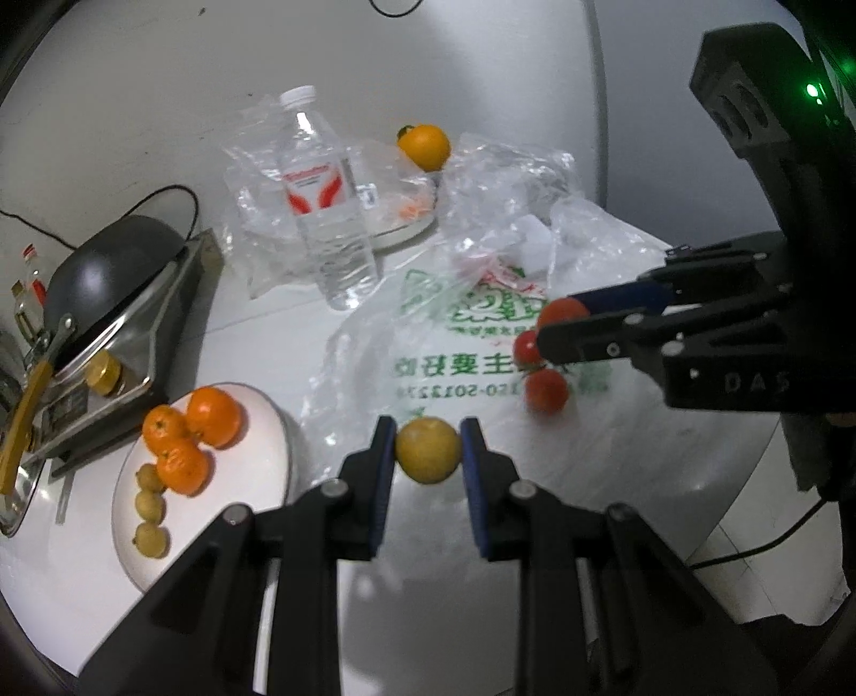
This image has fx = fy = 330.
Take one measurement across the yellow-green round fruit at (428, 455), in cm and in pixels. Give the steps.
True span ≈ 2.4 cm
Edges: (428, 416), (428, 485)
Apparent span = 485 − 416 = 69 px
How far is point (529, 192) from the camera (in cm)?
27.9
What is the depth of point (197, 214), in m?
0.476
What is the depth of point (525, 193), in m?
0.280
